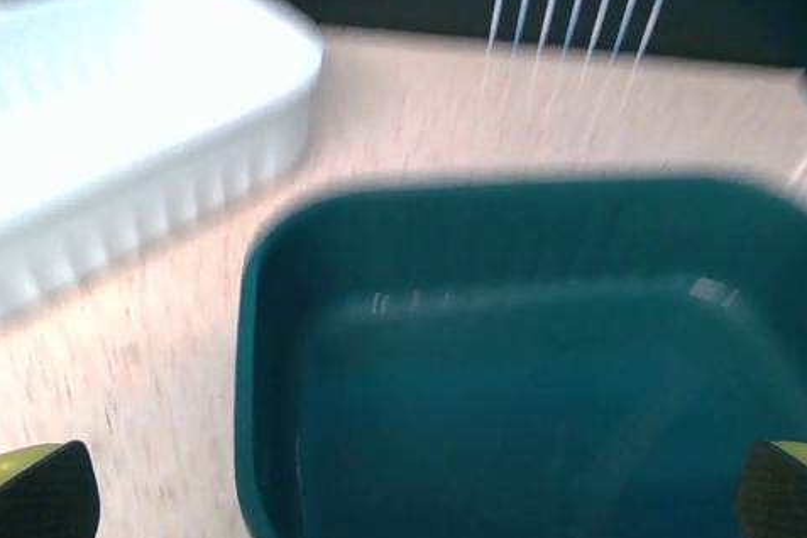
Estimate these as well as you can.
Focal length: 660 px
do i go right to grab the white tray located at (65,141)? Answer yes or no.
No.
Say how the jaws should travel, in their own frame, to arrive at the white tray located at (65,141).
Left: 19.3 cm; down: 4.5 cm; forward: 28.4 cm.
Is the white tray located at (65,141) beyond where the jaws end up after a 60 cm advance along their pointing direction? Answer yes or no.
No.
